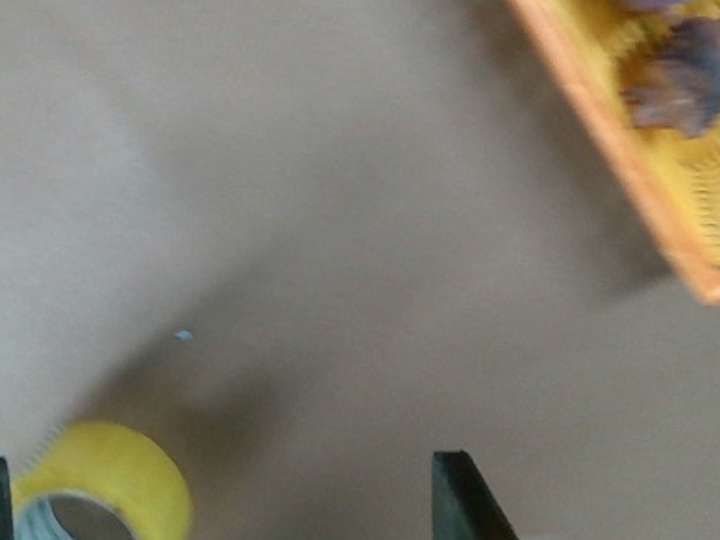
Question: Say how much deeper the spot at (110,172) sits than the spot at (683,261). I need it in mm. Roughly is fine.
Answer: 68 mm

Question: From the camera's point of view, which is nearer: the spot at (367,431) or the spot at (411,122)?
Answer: the spot at (411,122)

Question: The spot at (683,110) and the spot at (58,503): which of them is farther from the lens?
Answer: the spot at (58,503)

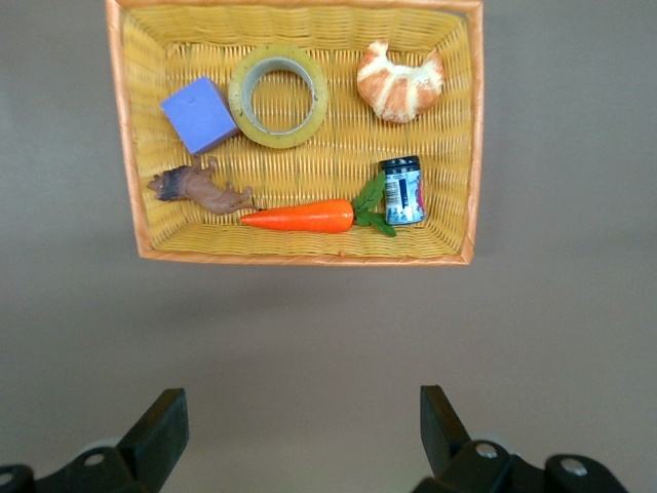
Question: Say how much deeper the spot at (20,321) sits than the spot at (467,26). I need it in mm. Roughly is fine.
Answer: 125 mm

